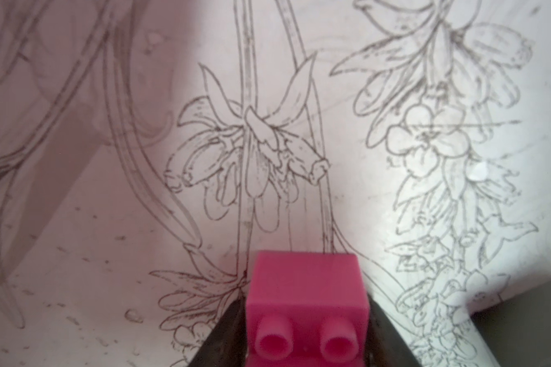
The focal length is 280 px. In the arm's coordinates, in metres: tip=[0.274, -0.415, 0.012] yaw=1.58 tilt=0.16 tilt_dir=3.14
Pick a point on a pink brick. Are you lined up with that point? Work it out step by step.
Pink brick: pixel (305, 284)
Going straight down, the gripper lands at: (307, 316)
Gap right in the image ≈ -0.001 m
Gap up in the image ≈ 0.021 m
Image right, in the arm's axes = (cos(yaw), sin(yaw)) = (cos(1.58), sin(1.58)) = (-0.009, 1.000)
Image up, in the arm's axes = (-sin(yaw), cos(yaw)) = (-1.000, -0.009)
Move = gap right × image right + gap up × image up = -0.001 × (-0.009, 1.000) + 0.021 × (-1.000, -0.009) = (-0.021, -0.001) m
Goal = tip + move = (0.274, -0.415) + (-0.021, -0.001) = (0.253, -0.416) m
Length of the move = √((-0.021)² + (-0.001)²) = 0.021 m
Lined up (within 0.02 m)? 0.021 ≥ 0.02, so no
